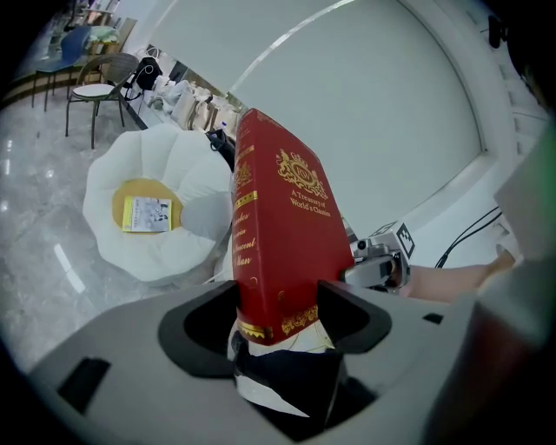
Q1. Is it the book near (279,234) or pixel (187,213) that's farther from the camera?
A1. Pixel (187,213)

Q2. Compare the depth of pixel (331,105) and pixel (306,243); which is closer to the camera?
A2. Pixel (306,243)

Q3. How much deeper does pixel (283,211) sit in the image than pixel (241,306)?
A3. About 2.9 cm

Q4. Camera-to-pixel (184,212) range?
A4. About 65.4 cm

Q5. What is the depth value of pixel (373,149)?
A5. About 76.3 cm

